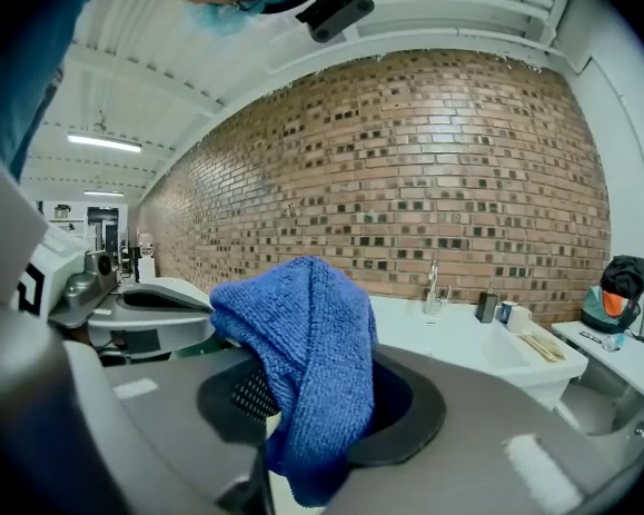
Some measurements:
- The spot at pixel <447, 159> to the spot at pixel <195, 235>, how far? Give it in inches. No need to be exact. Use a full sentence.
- The distance from the spot at pixel <447, 159> to the spot at pixel <195, 235> is 94 inches.
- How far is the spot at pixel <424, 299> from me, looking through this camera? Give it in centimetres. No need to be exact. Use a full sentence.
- The spot at pixel <424, 299> has a depth from the camera of 74 centimetres.
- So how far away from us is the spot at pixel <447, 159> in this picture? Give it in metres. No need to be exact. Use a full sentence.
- The camera is separated from the spot at pixel <447, 159> by 0.65 metres.
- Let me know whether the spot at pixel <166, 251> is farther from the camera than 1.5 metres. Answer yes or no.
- Yes
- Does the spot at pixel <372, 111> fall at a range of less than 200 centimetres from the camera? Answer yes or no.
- Yes
